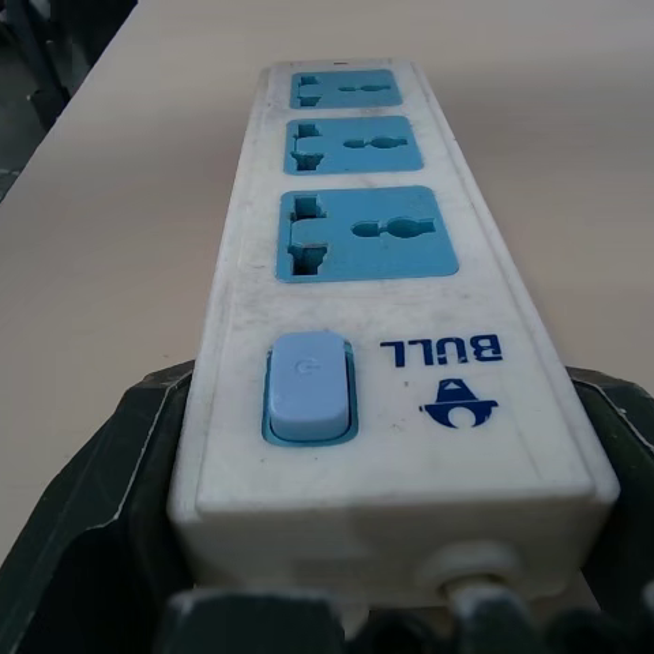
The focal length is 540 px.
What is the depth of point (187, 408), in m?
0.073
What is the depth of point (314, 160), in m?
0.127
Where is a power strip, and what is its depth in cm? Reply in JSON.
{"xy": [390, 443], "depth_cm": 6.6}
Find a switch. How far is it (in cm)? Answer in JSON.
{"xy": [308, 382], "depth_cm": 7.0}
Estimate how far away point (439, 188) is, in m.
0.113
